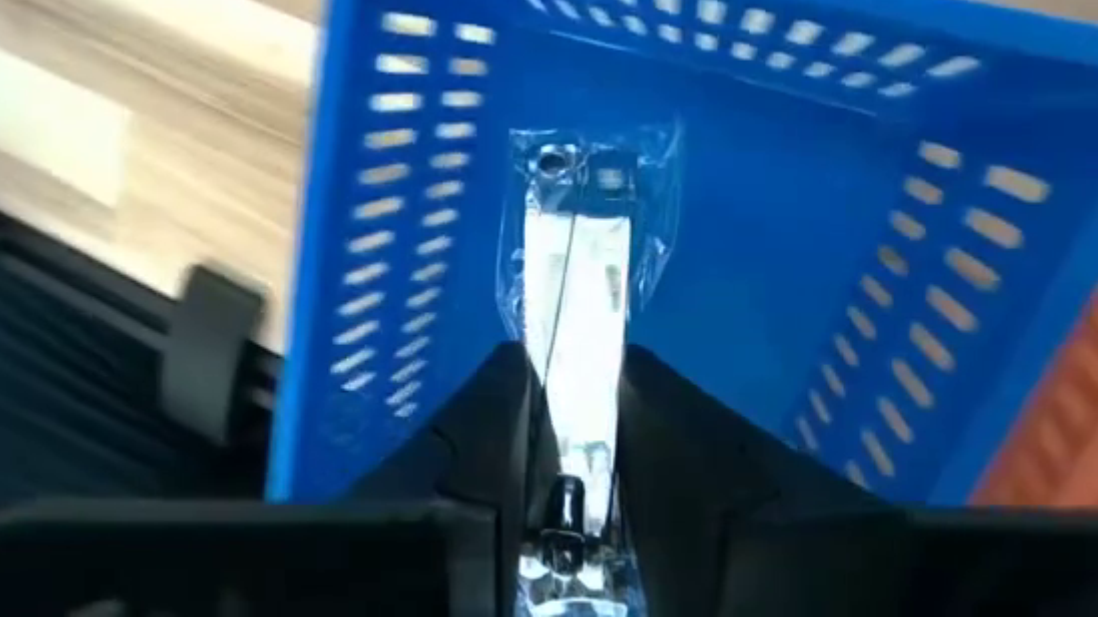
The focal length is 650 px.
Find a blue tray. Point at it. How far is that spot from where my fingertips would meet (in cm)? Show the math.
Where the fingertips would meet: at (573, 370), depth ≈ 10.9 cm
Blue tray: at (830, 197), depth ≈ 13.8 cm
Forward = object depth − fingertip depth = 13.8 − 10.9 = 2.9 cm
Right of the fingertips ≈ 5.8 cm
Down from the fingertips ≈ -3.2 cm
Total distance = √(forward² + right² + down²) = √(2.9² + 5.8² + (-3.2)²) = 7.2 cm
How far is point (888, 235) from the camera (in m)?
0.137
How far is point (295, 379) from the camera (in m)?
0.122
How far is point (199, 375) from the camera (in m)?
0.200
